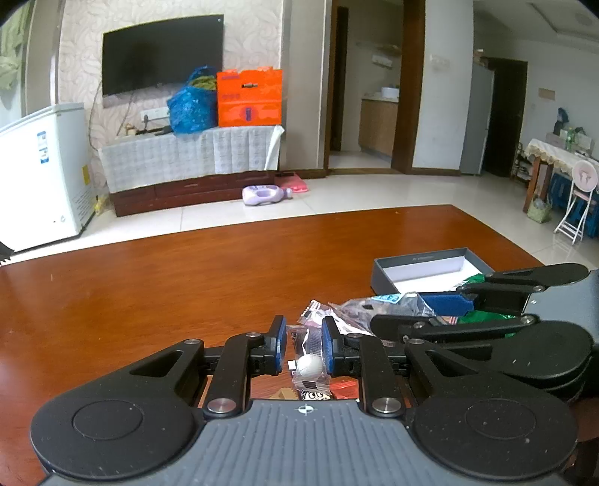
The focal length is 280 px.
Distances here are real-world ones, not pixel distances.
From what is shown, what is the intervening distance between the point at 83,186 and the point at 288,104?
1.871 m

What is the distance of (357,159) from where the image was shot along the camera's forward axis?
11.004 ft

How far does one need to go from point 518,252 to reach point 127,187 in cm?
222.7

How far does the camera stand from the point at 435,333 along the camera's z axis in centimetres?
15.9

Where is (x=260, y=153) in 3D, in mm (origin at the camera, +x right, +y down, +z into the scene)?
(-292, -767, 1924)

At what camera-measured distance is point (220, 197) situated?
2033 mm

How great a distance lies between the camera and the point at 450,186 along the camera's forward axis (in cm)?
273.1

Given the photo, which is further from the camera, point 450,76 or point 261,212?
point 450,76

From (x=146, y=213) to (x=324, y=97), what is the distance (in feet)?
5.984

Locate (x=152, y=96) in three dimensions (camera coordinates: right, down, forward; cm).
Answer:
(-122.8, -134.5, 177.4)

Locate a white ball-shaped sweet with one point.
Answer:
(309, 365)

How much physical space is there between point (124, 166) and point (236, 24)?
147.4cm

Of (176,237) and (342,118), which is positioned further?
(342,118)

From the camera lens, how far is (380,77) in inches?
129.98

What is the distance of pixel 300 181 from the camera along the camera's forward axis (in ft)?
7.757

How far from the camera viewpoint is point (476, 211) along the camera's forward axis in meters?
2.129

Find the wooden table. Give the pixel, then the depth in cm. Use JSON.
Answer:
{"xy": [169, 292], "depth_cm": 39.0}

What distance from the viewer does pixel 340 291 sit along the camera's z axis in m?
0.408

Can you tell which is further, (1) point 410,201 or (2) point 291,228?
(1) point 410,201
